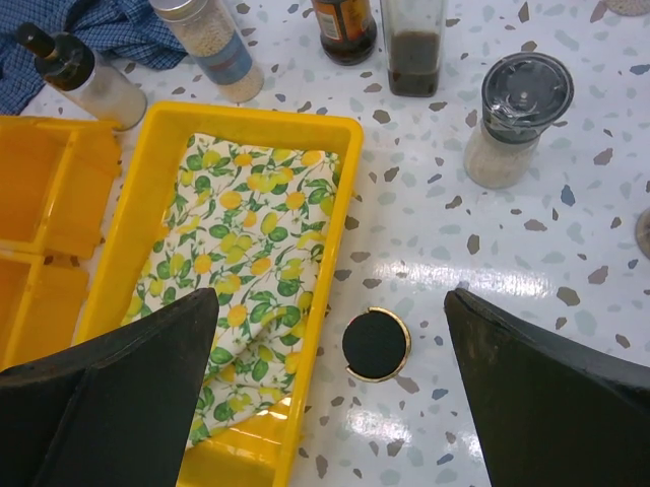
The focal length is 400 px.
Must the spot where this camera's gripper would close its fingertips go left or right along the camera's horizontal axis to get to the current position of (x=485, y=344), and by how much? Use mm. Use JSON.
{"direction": "right", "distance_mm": 44}

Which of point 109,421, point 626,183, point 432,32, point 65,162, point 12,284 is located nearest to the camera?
point 109,421

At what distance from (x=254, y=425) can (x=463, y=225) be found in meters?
0.294

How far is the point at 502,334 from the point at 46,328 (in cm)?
48.7

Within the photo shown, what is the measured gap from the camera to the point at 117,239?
1.364 feet

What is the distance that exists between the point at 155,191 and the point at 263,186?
128 mm

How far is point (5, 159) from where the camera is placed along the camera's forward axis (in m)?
0.467

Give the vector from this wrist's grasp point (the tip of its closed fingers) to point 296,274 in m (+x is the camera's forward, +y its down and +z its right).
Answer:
(0.226, 0.005, -0.033)

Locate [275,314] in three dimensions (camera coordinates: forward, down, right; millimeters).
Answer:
(356, 57, -51)

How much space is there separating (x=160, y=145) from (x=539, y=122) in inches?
15.04

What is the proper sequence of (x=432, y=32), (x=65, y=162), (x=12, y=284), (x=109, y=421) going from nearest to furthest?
(x=109, y=421), (x=432, y=32), (x=65, y=162), (x=12, y=284)

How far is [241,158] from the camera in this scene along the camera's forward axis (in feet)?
1.505

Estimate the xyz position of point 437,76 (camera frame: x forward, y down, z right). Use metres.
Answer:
(0.417, -0.182, 0.109)

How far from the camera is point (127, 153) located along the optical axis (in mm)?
510

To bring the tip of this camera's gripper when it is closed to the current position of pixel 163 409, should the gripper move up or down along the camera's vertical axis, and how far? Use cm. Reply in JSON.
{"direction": "down", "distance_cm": 2.5}

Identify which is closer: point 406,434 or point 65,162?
point 406,434

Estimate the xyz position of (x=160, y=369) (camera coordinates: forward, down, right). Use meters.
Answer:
(0.105, 0.032, -0.046)

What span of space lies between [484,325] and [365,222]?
1.055 ft

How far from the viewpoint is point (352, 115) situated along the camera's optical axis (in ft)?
1.502

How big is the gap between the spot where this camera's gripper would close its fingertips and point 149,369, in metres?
0.068

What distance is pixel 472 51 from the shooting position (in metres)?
0.444

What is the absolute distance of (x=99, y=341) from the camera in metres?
0.094

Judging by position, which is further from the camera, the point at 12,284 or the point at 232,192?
the point at 12,284

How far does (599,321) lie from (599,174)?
14.4cm

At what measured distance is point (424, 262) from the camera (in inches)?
16.02

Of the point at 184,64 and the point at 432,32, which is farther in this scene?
the point at 184,64

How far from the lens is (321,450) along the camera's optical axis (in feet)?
1.275
